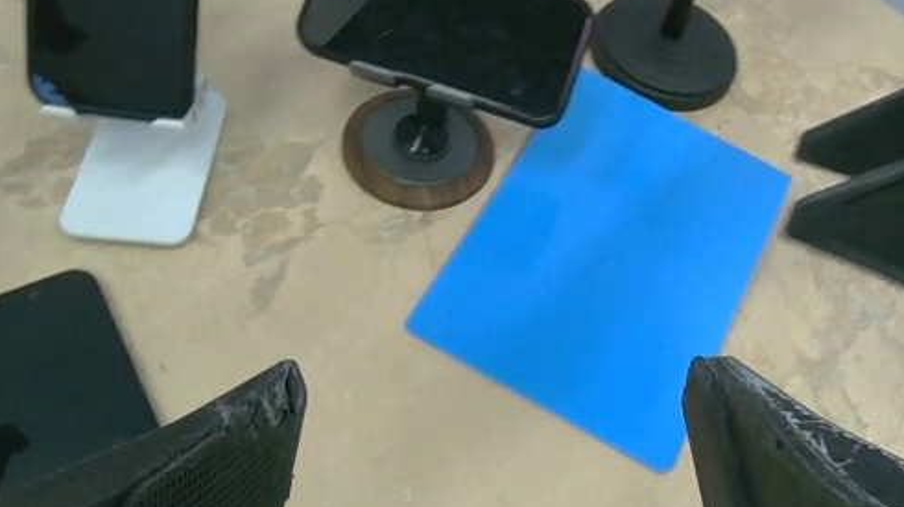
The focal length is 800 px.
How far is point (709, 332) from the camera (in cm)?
46.2
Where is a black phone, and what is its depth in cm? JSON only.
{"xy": [412, 13], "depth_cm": 42.0}
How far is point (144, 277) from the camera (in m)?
0.410
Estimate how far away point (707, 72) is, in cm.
57.1
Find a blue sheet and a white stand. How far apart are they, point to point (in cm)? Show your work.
Blue sheet: pixel (587, 292), depth ≈ 46.1 cm
White stand: pixel (135, 198), depth ≈ 42.7 cm
Offset in the image plane ≈ 25.2 cm
Depth offset = 46.1 − 42.7 = 3.4 cm
Total distance = √(offset in the image plane² + depth offset²) = √(25.2² + 3.4²) = 25.4 cm
